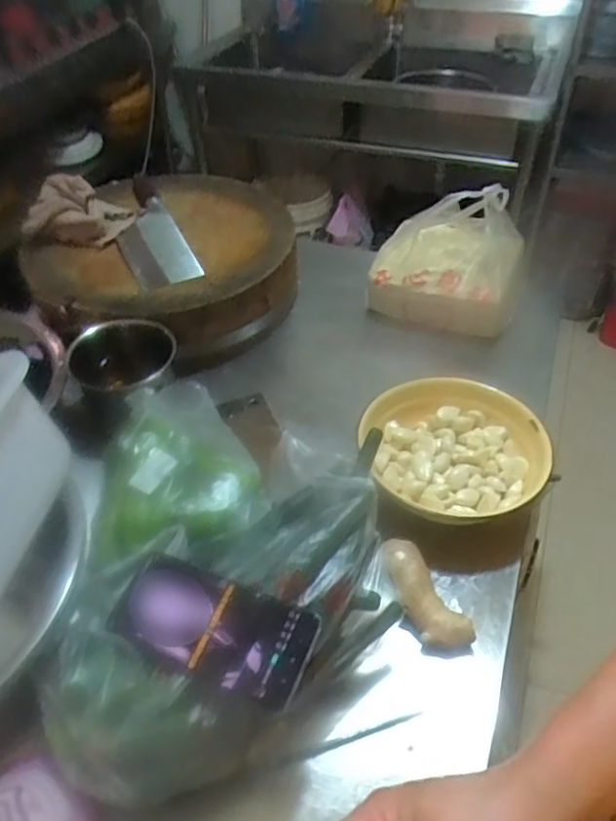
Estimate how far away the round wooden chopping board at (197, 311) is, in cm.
98.4
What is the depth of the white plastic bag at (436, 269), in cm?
95.9
